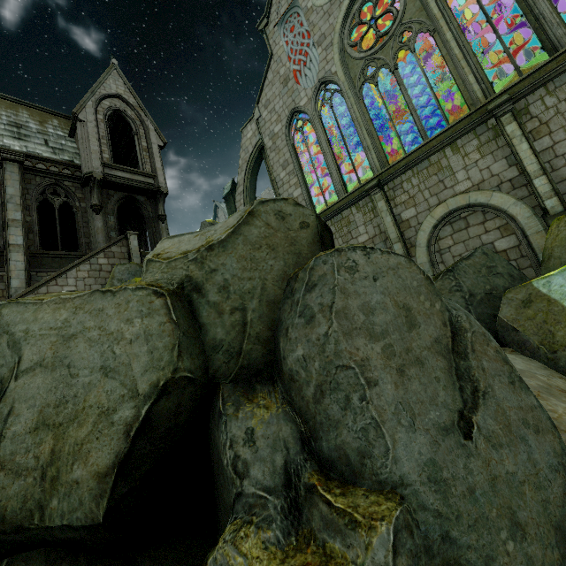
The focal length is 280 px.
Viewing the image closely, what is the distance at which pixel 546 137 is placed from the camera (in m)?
9.17

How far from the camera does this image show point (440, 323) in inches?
99.9

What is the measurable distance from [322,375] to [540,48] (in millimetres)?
27522

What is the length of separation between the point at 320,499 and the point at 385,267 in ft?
6.19

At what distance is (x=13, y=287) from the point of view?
40.8 feet

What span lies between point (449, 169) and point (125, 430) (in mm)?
13080

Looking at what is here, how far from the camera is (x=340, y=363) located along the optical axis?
88.7 inches

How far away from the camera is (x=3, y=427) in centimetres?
225

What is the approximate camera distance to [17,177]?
549 inches

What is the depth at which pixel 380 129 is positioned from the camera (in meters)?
25.5

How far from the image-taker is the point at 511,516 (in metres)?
1.96

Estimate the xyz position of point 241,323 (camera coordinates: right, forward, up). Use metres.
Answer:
(-0.41, 2.80, -0.40)

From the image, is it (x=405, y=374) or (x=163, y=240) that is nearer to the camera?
(x=405, y=374)

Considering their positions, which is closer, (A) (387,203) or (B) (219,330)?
(B) (219,330)

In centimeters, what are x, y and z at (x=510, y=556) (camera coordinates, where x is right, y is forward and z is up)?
(150, 187, -181)

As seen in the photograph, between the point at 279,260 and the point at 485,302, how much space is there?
7.45 m

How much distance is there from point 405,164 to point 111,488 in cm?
1357

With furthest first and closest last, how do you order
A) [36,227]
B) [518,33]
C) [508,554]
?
1. [518,33]
2. [36,227]
3. [508,554]

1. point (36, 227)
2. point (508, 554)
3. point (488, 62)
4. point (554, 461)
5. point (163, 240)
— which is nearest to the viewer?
point (508, 554)

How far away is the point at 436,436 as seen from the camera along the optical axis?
212 cm

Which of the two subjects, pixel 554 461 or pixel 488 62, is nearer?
pixel 554 461

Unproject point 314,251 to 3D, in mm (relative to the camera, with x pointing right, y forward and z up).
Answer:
(341, 3078, 341)

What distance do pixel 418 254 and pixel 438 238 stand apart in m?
0.96
